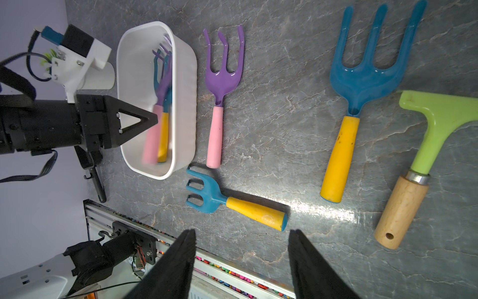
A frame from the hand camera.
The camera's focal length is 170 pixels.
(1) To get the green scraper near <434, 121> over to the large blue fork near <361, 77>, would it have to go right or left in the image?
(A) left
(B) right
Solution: A
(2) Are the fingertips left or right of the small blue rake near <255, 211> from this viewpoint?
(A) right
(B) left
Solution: B
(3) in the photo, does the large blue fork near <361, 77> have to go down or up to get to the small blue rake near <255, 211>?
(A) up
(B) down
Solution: B
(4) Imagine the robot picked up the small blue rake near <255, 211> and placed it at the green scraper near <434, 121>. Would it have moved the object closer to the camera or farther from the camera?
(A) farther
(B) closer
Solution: B
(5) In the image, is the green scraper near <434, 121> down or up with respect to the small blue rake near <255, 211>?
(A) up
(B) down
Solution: A
